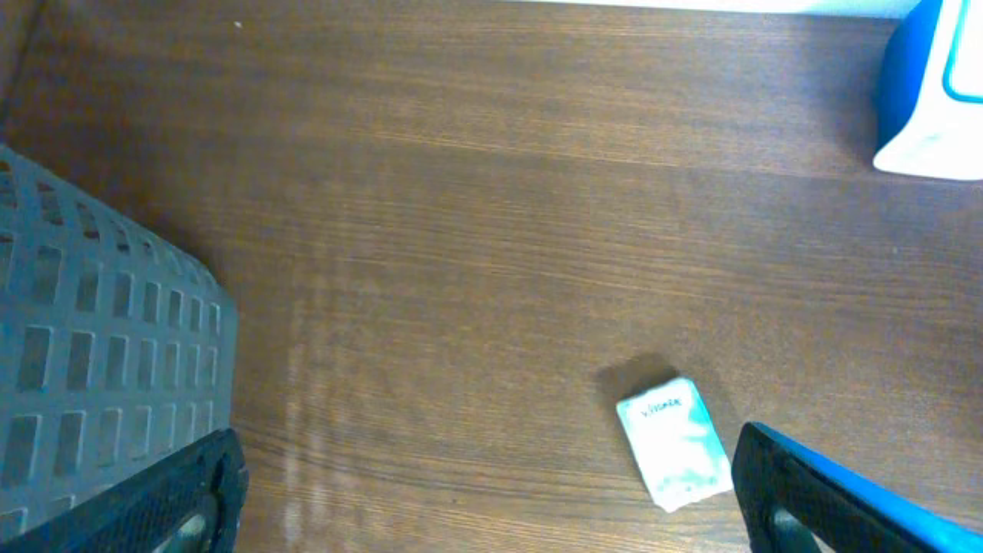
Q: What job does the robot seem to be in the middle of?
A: Possibly picking up the small white item
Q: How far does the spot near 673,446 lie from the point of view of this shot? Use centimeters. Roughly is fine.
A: 33
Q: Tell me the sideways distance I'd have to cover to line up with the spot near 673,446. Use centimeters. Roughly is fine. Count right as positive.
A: 12
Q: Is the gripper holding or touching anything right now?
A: No, the gripper's fingers are wide apart and don't appear to be holding anything.
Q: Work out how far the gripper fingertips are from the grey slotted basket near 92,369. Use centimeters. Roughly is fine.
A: 24
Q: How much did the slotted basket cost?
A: The photo can't show what the basket cost.
